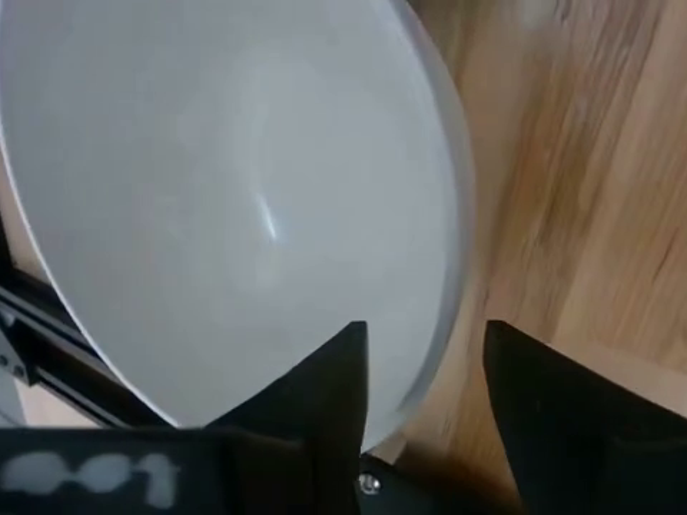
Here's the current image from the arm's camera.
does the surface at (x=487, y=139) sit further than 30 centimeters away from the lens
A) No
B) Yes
A
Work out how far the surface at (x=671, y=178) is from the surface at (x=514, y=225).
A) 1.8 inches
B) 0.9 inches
A
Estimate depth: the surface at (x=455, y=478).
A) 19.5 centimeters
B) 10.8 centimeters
A
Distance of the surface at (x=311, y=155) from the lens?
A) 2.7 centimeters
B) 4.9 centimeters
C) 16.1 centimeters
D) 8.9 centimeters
C
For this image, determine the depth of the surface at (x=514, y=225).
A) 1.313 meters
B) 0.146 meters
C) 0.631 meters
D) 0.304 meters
B
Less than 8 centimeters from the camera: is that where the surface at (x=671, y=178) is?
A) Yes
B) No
B
